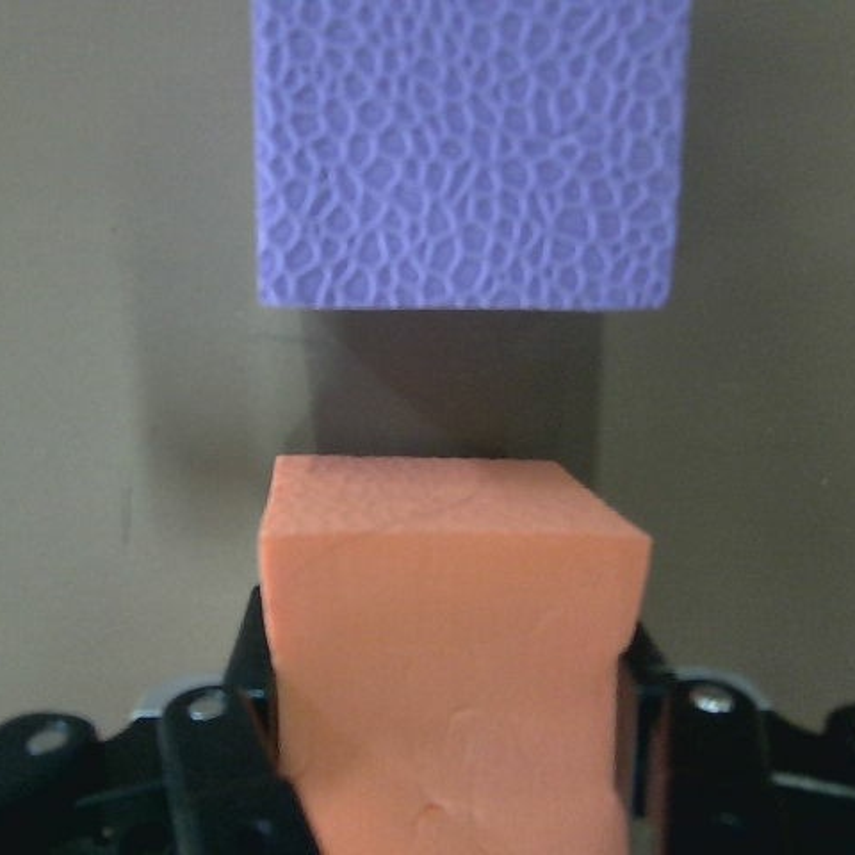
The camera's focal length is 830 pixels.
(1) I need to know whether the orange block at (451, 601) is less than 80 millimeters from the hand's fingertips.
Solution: Yes.
